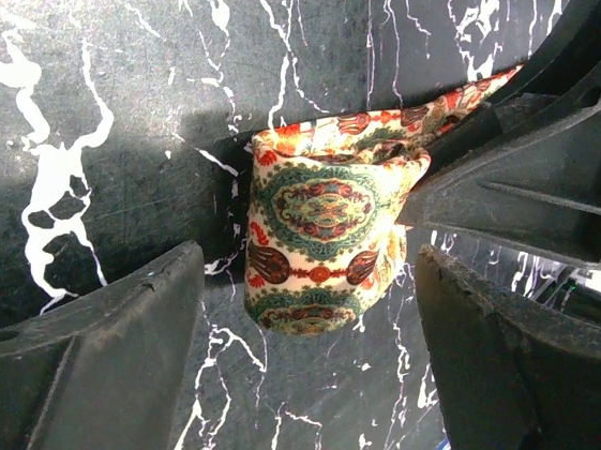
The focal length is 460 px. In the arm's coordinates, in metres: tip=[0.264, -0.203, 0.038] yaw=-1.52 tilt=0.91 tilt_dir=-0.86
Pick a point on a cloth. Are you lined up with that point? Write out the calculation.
Cloth: pixel (340, 165)
Going straight down, the gripper lands at: (306, 252)
Offset right in the image ≈ 0.000 m
Offset up in the image ≈ 0.032 m
Image right, in the arm's axes = (cos(yaw), sin(yaw)) = (cos(-1.52), sin(-1.52)) = (0.051, -0.999)
Image up, in the arm's axes = (-sin(yaw), cos(yaw)) = (0.999, 0.051)
Move = offset right × image right + offset up × image up = 0.000 × (0.051, -0.999) + 0.032 × (0.999, 0.051) = (0.032, 0.002) m
New position = tip + move = (0.264, -0.203) + (0.032, 0.002) = (0.296, -0.201) m
Distance to move = √(0.032² + 0.002²) = 0.032 m
Lined up (within 0.02 m)? 0.032 ≥ 0.02, so no
